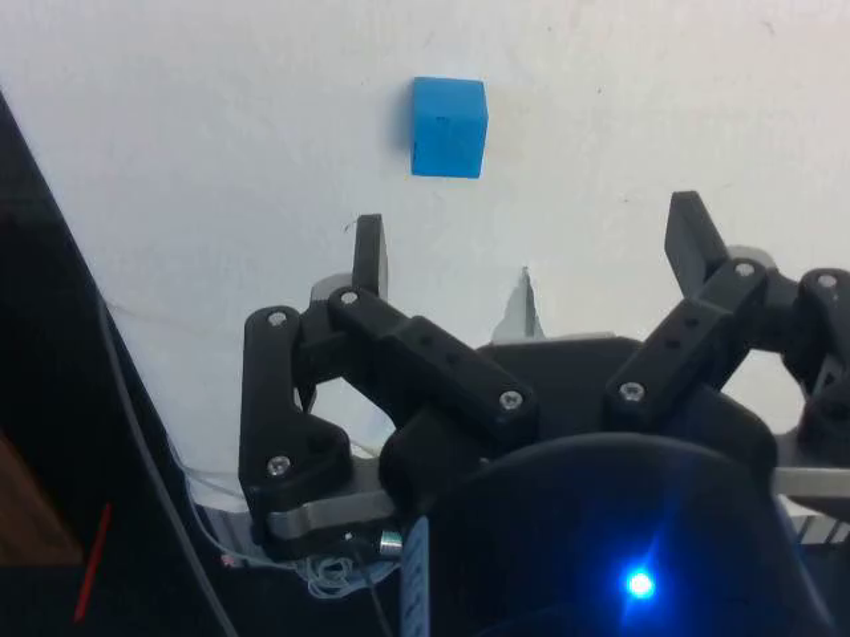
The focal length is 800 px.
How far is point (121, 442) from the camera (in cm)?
122.4
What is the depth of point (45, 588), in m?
1.101
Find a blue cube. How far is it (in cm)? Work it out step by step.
Pixel: (449, 126)
Opposite edges: (449, 78), (449, 177)
Apparent size = 177 - 78 = 99 px
True size: about 6.7 cm
Distance from the camera = focal length * true size / apparent size = 800 * 6.7 / 99 = 54.1 cm
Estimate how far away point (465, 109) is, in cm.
54.1
